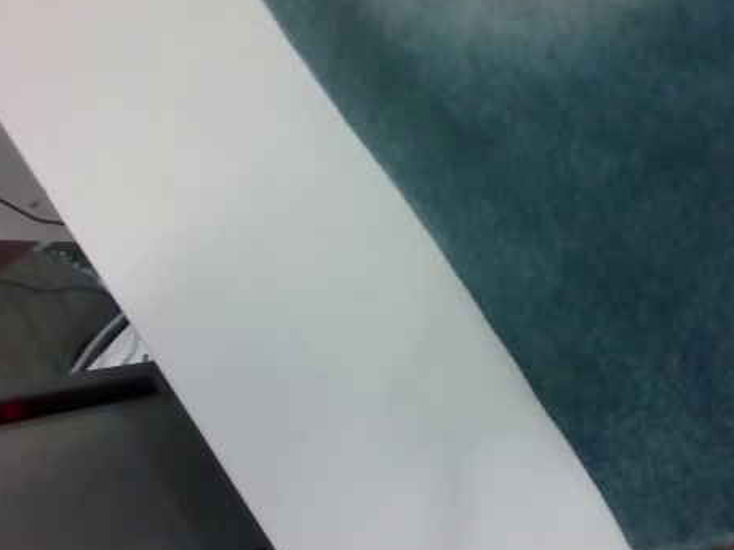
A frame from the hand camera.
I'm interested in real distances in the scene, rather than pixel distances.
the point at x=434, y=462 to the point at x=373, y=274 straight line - 0.05 m
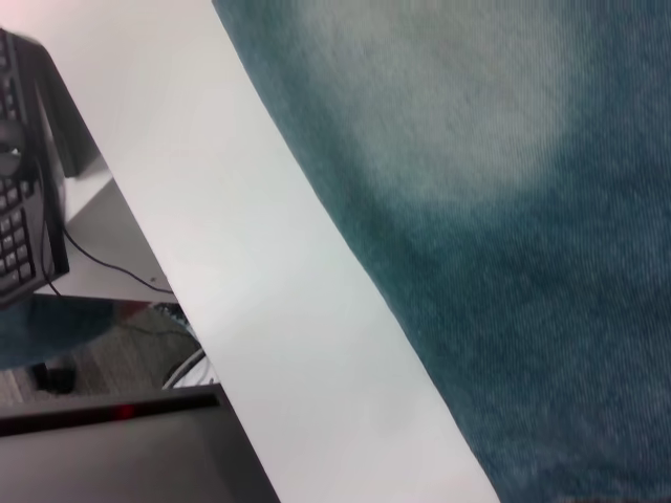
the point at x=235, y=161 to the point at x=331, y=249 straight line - 0.07 m
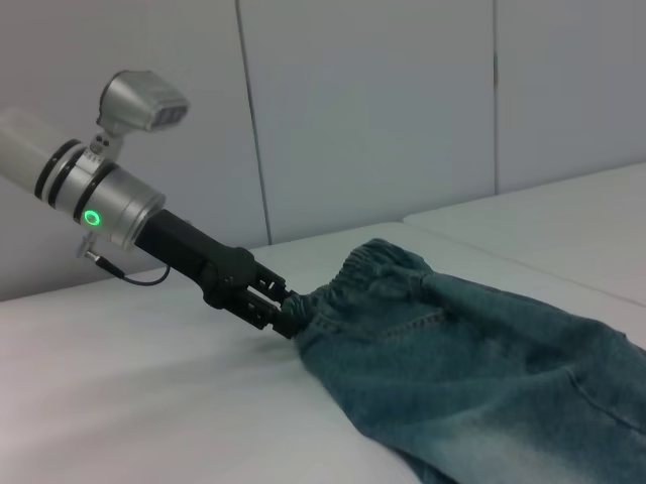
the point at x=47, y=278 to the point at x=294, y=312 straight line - 0.39 m
